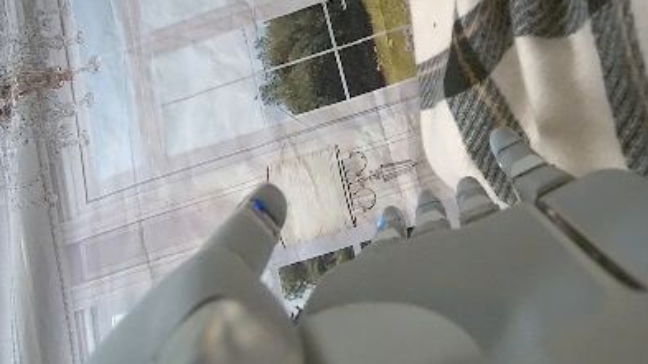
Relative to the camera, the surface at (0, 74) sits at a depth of 0.685 metres.
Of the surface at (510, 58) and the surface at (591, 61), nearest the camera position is the surface at (591, 61).
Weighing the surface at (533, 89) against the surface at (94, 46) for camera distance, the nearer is the surface at (533, 89).
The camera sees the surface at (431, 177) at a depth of 0.513 metres.
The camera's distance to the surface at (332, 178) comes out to 0.541 metres.
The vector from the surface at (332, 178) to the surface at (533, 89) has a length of 0.358 metres.
